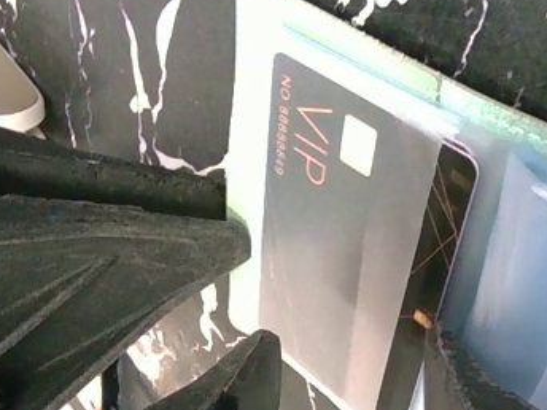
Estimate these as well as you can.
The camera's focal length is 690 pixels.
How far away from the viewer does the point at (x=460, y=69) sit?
Around 4.9 inches.

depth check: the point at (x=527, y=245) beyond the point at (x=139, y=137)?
No.

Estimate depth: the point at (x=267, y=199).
Around 6.8 inches.

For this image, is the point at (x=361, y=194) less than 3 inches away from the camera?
No.

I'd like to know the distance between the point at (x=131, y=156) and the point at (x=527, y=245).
Around 6.3 inches.

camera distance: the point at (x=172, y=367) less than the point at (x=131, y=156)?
No.

